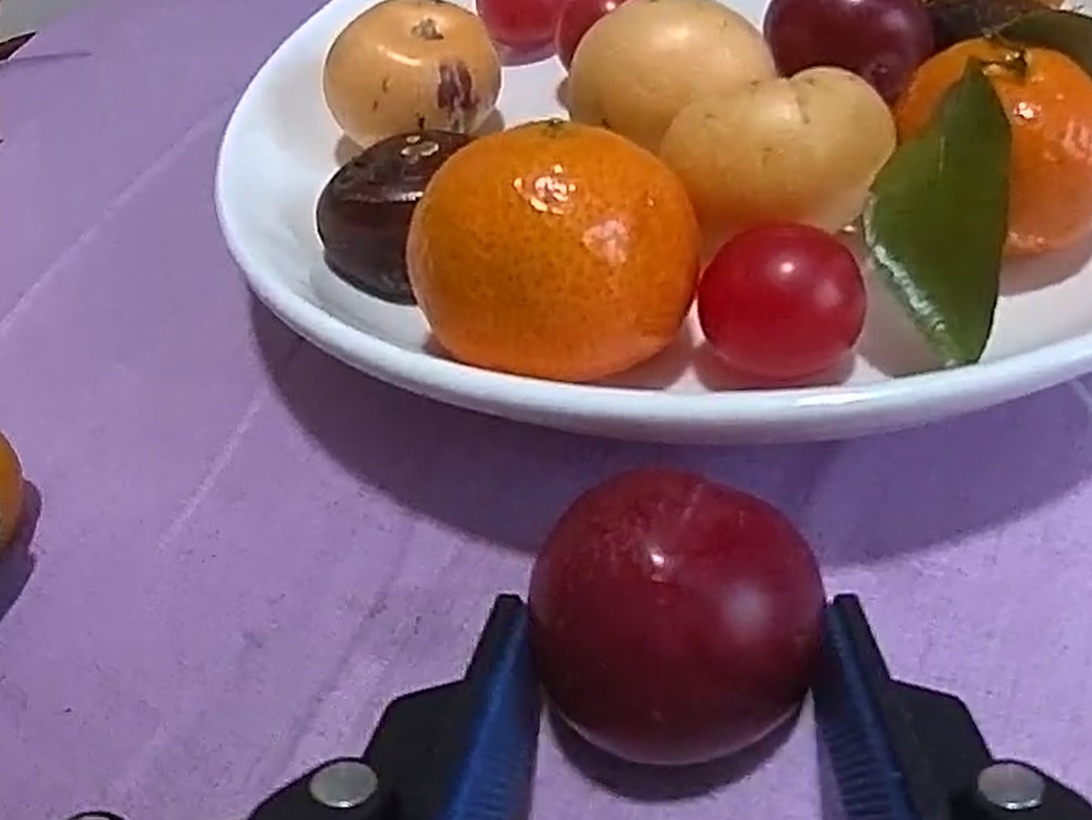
(1) Point to a dark red plum.
Solution: (671,658)
